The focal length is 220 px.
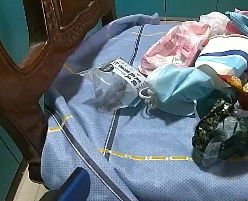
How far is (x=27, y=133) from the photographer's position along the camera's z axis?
19.6cm

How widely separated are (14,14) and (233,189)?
2.444ft

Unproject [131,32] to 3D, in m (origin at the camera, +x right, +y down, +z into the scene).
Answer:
(0.013, -0.149, 0.460)

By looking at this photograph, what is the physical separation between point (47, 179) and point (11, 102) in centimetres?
8.7

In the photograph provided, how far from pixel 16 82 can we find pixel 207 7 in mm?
1716

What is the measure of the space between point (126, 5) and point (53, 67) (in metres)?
1.629

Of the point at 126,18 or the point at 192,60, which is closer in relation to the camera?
the point at 192,60

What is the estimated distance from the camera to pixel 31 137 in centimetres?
20.0

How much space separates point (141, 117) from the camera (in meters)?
0.259

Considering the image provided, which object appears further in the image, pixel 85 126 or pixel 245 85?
pixel 85 126

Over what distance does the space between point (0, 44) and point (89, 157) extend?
132mm

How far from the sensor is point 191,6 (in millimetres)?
1571

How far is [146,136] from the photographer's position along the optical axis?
233 millimetres

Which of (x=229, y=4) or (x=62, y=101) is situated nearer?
(x=62, y=101)

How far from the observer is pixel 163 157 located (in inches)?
8.16

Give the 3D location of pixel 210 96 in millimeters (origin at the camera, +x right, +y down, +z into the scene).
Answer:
(87, -5, 206)

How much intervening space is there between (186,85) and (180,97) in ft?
0.051

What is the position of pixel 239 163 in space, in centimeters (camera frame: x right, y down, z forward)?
(11.1, 6.3, 18.3)

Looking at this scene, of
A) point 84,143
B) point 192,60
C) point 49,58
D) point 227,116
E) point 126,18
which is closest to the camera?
point 227,116

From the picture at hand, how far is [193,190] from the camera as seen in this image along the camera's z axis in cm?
17.8

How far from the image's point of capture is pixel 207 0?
4.939 feet

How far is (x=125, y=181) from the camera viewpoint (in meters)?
0.193

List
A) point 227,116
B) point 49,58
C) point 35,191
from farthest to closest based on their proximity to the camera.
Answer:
point 35,191, point 49,58, point 227,116
